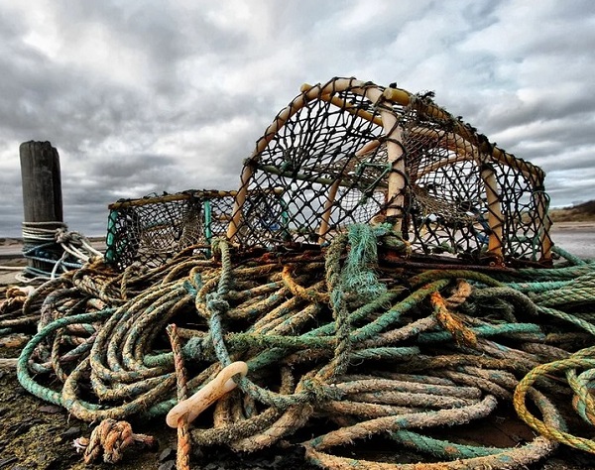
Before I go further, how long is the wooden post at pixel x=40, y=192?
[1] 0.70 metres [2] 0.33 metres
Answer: 1
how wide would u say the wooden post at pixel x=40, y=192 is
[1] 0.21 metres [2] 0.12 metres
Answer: 1
